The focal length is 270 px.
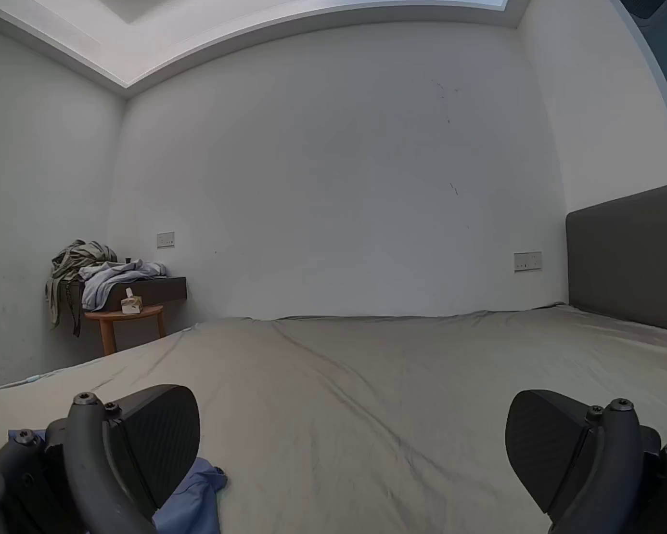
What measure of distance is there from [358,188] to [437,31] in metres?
1.227

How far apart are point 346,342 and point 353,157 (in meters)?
0.942

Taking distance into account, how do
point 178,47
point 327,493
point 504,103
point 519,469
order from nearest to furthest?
1. point 519,469
2. point 327,493
3. point 504,103
4. point 178,47

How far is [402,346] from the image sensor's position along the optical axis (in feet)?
2.959

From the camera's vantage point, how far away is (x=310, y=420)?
19.39 inches

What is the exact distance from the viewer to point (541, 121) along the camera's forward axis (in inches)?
44.35

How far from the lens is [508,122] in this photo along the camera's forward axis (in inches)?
46.39

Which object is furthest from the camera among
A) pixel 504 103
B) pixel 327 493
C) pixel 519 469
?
pixel 504 103

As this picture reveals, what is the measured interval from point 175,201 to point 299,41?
4.486ft

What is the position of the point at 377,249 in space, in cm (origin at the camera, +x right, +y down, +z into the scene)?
(21.9, -8.9, 136.5)

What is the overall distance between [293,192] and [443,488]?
4.653ft

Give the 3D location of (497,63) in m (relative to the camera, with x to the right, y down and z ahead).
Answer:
(0.988, -1.249, 1.162)

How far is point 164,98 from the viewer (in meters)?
1.672

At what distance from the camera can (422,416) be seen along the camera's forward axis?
1.534 feet

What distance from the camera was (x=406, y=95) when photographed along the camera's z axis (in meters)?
1.302

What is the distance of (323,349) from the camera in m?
0.939

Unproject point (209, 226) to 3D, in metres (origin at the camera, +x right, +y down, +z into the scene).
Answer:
(-0.761, -0.242, 1.565)

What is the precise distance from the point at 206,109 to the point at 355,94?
3.433 feet

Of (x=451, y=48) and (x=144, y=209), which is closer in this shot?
(x=451, y=48)

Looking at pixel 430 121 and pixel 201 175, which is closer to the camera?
pixel 430 121

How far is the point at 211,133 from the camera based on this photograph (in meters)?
1.562

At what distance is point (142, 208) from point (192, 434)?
2.170 m
